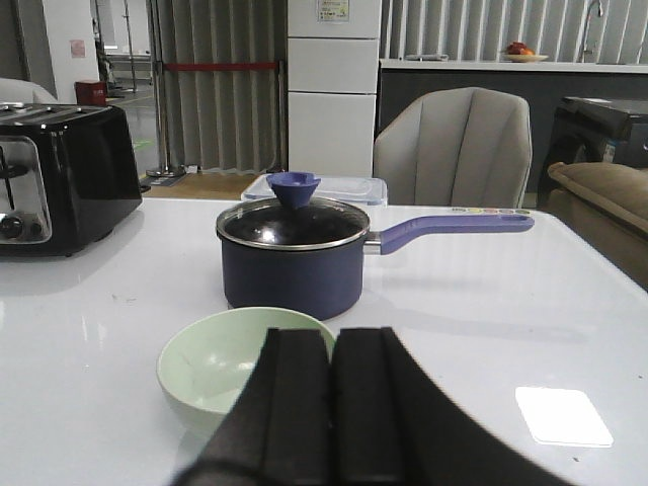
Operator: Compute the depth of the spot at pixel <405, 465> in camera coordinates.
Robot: 7.7 cm
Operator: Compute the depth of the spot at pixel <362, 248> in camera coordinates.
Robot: 54.8 cm
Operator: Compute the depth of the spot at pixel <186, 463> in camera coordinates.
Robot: 35.1 cm
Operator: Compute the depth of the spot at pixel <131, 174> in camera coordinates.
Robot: 81.1 cm
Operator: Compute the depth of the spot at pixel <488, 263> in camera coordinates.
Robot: 68.7 cm
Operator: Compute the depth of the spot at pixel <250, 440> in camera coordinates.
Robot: 7.7 cm
